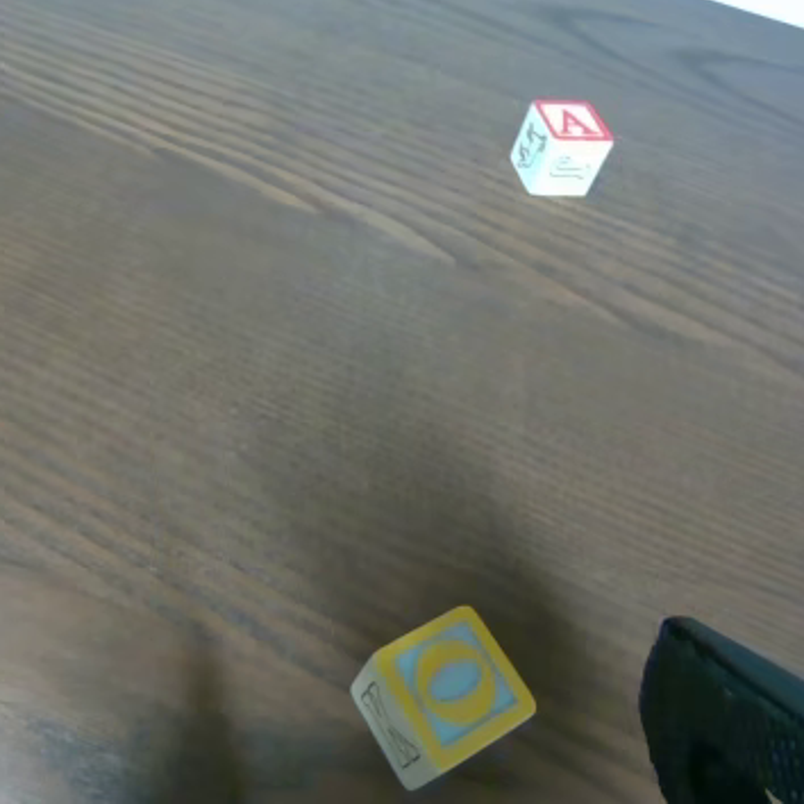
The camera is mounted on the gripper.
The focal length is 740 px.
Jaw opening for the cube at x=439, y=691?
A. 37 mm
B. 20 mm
A.
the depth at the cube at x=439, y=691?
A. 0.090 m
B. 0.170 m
B.
